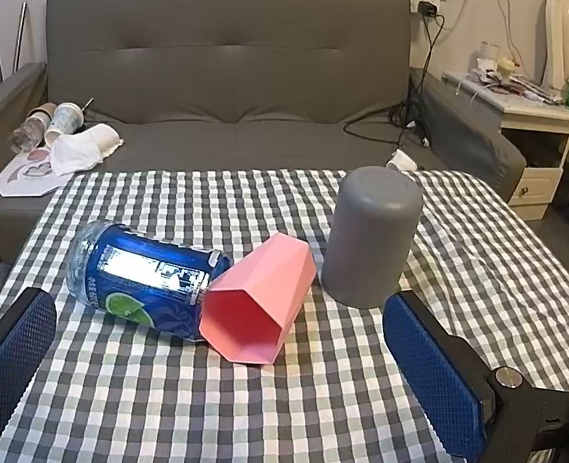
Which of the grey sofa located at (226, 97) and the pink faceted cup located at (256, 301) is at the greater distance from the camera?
the grey sofa

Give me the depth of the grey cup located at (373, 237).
29.6cm

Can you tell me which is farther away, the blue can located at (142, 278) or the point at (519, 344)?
the point at (519, 344)

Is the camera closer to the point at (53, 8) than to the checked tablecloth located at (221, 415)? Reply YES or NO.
NO

